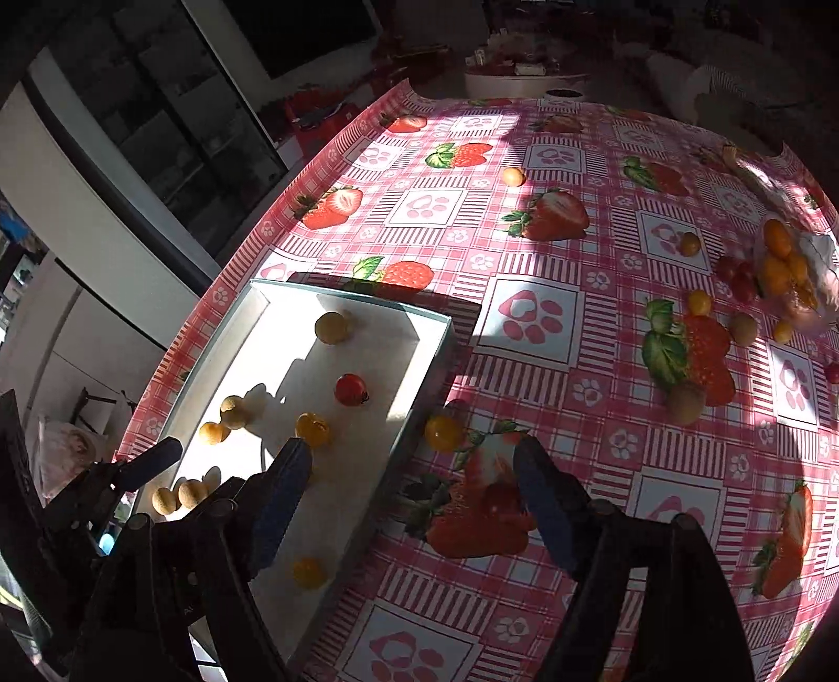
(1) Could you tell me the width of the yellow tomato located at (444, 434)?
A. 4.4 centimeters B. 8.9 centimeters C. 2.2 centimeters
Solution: C
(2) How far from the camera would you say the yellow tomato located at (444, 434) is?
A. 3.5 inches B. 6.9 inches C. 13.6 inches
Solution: B
